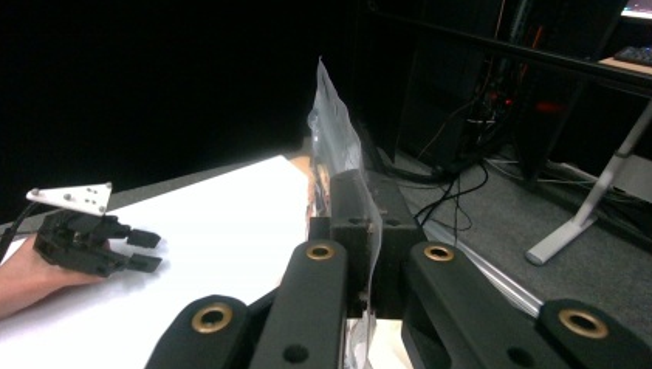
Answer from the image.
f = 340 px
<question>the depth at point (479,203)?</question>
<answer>Roughly 63.3 in</answer>
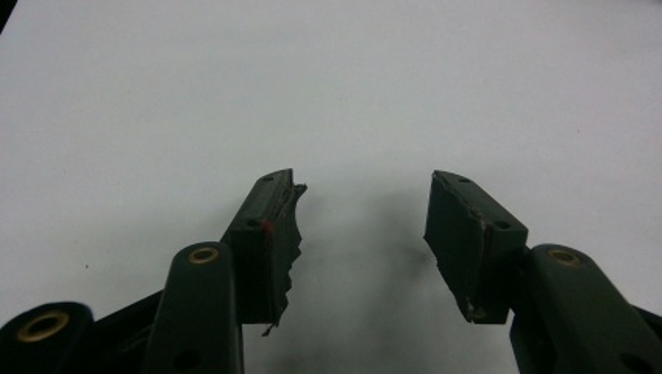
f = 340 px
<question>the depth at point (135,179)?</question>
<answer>Roughly 5.3 in</answer>
